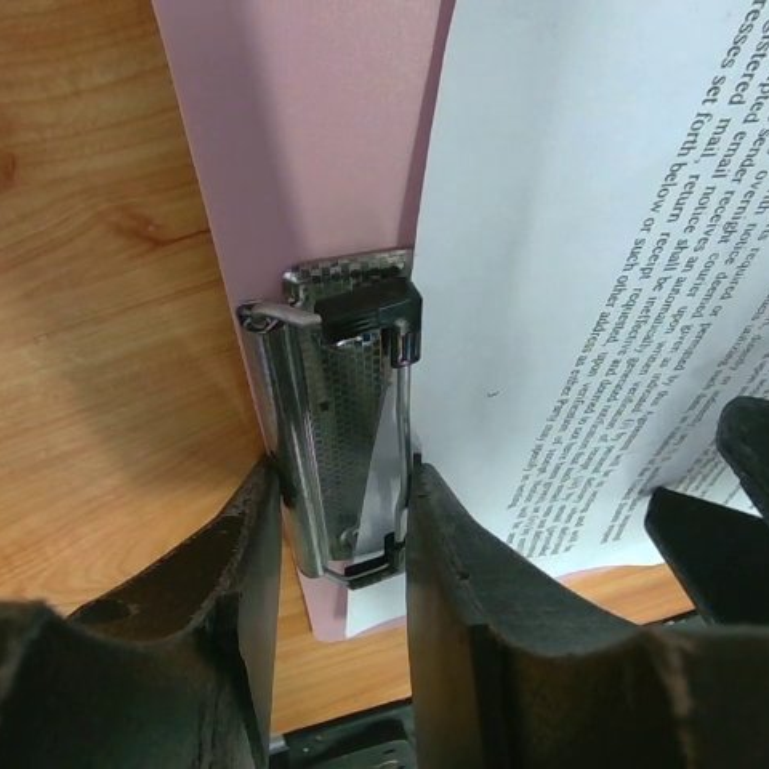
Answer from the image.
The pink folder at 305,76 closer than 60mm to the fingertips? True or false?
false
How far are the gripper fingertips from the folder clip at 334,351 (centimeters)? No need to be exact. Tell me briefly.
From the end effector fingertips to the folder clip at 334,351 it is 4cm.
